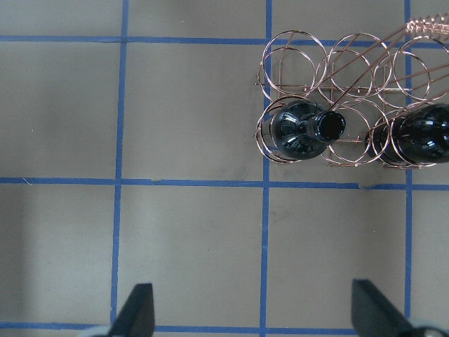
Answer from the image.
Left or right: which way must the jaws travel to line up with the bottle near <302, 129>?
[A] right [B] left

A

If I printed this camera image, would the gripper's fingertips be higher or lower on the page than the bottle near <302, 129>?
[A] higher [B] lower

B

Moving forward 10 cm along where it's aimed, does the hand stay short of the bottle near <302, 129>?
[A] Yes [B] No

A

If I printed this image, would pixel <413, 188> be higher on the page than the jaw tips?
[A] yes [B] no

A

